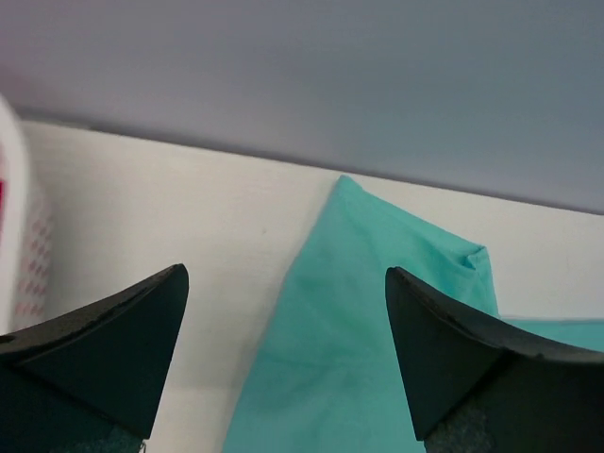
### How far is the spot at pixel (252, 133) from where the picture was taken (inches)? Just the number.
9.9

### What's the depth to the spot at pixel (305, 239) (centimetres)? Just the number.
27.7

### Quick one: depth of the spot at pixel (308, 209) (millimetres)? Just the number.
282

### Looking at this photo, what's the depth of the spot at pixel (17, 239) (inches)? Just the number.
6.8

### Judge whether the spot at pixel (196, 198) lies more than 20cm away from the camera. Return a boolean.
True

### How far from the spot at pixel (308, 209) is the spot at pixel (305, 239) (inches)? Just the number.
0.9

